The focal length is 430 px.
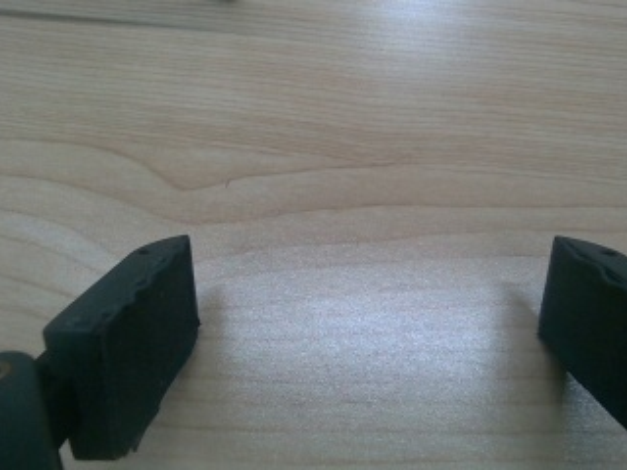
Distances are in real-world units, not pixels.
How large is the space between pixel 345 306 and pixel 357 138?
0.054 meters

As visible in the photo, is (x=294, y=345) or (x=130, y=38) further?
(x=130, y=38)

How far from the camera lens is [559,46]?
147 mm

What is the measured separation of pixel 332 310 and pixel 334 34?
102 mm

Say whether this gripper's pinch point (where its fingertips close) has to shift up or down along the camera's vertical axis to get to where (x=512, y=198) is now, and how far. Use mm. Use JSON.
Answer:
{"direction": "up", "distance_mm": 19}

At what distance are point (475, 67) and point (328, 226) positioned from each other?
0.080 meters

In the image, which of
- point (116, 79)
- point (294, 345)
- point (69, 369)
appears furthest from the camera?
point (116, 79)

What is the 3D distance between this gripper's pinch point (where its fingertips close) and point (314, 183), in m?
0.029

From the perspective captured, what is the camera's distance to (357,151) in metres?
0.127

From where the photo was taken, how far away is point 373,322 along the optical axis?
0.338ft

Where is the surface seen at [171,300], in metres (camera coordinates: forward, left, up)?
(0.081, 0.027, -0.012)

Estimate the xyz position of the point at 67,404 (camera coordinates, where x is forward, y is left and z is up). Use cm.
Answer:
(6.3, 3.6, -2.5)

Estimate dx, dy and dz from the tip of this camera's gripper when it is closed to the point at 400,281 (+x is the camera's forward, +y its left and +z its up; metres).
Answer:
(-0.004, -0.009, -0.003)

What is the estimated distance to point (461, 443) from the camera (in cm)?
9.0

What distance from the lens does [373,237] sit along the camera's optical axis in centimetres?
11.4

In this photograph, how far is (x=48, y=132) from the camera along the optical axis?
5.30 inches

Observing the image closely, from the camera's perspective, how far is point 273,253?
0.369ft

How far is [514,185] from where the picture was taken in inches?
4.73

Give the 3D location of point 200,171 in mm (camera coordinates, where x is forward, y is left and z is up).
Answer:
(126, 33, 19)

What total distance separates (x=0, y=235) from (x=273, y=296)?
7.7 centimetres

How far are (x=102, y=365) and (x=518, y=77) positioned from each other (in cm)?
14.5

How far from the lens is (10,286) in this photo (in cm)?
11.1

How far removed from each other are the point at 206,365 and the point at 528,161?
10.6 centimetres

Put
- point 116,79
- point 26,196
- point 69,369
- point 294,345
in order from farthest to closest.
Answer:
point 116,79, point 26,196, point 294,345, point 69,369

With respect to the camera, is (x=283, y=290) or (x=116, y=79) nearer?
(x=283, y=290)

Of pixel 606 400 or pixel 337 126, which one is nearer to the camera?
pixel 606 400

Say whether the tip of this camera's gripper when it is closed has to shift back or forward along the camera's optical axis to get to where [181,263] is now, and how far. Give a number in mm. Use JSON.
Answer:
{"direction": "back", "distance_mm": 26}
